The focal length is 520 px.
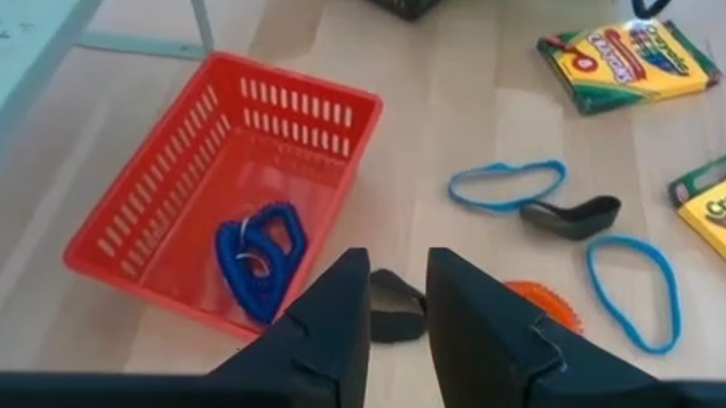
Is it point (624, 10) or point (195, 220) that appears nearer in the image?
point (195, 220)

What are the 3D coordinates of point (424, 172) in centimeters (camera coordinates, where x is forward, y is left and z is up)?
(33.9, -4.0, 2.1)

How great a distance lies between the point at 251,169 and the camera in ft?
1.103

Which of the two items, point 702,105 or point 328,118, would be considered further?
point 702,105

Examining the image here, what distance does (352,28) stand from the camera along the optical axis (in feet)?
1.346

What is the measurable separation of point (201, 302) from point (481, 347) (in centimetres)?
24.3

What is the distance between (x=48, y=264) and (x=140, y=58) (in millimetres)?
173

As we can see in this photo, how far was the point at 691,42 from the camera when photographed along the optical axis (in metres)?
0.406

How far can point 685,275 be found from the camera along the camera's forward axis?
0.305m

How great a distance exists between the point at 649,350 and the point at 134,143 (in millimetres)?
337

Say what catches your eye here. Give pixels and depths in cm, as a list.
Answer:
- red basket [175, 193]: 30.9 cm

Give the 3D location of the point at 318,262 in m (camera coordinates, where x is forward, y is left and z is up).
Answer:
(0.305, 0.026, -0.034)

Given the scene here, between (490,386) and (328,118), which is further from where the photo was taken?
(328,118)

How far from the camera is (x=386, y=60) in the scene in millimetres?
392

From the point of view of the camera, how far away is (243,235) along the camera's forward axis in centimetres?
29.0

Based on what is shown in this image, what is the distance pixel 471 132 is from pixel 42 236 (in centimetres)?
28.3

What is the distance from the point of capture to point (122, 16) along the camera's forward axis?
414 mm

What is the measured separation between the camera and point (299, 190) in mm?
329
